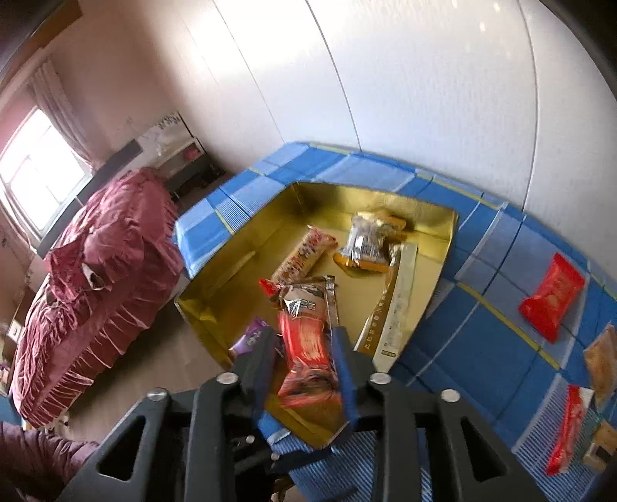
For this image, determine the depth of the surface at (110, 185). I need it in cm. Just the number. 156.1
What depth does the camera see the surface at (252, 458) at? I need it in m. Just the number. 0.144
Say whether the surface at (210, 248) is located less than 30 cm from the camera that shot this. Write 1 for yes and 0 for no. 0
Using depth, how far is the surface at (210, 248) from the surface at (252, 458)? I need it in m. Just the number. 0.376
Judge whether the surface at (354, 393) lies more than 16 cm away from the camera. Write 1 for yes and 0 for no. 0
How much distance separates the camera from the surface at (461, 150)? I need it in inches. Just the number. 11.5
